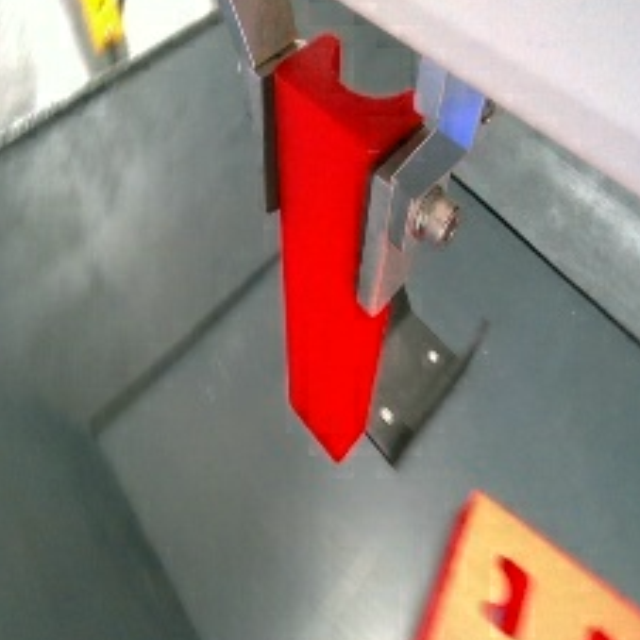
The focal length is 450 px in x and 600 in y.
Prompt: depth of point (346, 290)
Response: It's 6.1 in away.

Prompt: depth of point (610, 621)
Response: It's 13.5 in away.

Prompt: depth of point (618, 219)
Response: It's 20.2 in away.

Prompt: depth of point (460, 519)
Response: It's 15.9 in away.

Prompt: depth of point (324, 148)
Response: It's 5.1 in away.

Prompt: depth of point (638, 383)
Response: It's 19.3 in away.

